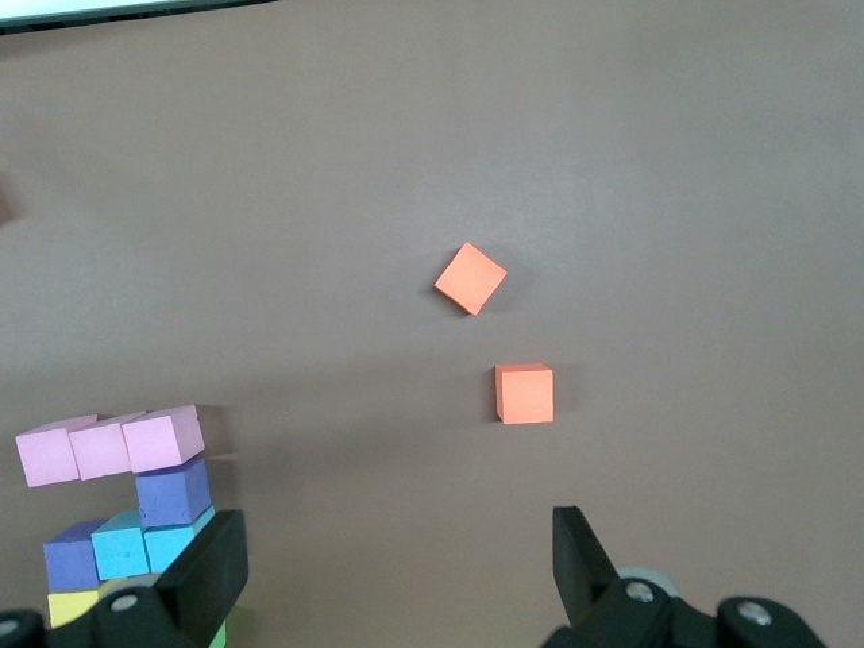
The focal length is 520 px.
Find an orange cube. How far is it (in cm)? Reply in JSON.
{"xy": [473, 276], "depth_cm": 60.0}
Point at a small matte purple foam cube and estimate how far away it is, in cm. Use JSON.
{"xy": [172, 493], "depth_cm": 61.4}
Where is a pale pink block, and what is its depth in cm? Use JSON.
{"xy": [46, 452], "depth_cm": 60.3}
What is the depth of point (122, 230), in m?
0.650
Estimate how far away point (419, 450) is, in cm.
67.4
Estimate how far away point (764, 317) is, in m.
0.665
